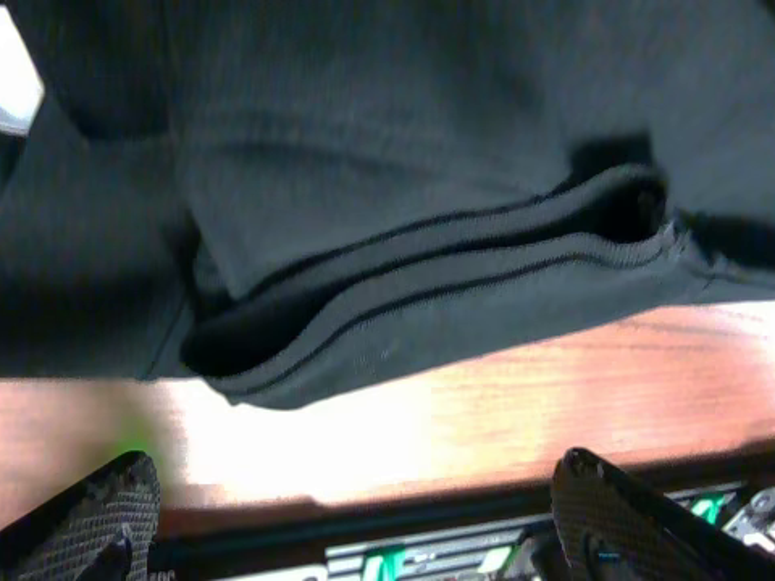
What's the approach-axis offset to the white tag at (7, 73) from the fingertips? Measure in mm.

around 72 millimeters

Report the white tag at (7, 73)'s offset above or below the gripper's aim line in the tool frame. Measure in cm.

6.4 centimeters up

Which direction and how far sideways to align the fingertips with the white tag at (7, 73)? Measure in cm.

8.8 centimeters left

